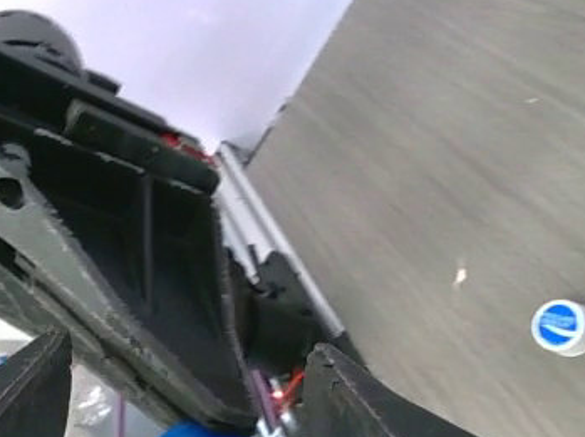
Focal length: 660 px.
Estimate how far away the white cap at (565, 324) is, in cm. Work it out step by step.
True size ≈ 3.1 cm
Opposite edges: (565, 300), (565, 355)
Size in pixels = 355 - 300 = 55 px
Distance from the camera = focal length · true size / size in pixels = 660 · 3.1 / 55 = 37.2 cm
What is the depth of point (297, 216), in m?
0.63
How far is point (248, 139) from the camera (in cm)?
79.7
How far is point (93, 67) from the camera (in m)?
0.70
